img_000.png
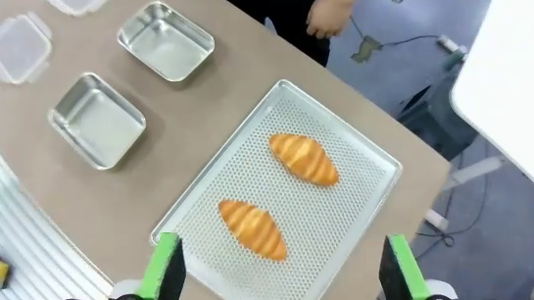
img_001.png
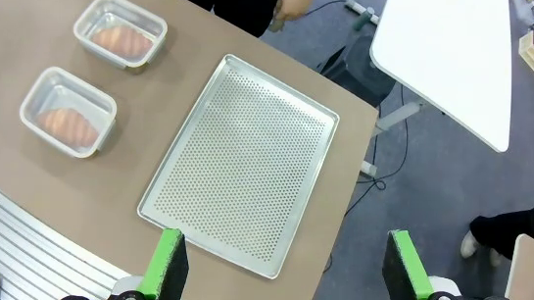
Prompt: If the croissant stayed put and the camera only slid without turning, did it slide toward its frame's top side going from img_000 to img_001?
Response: no

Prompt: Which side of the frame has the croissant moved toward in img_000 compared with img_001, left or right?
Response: right

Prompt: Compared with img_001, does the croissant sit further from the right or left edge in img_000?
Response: left

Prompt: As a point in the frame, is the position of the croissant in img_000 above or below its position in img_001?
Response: below

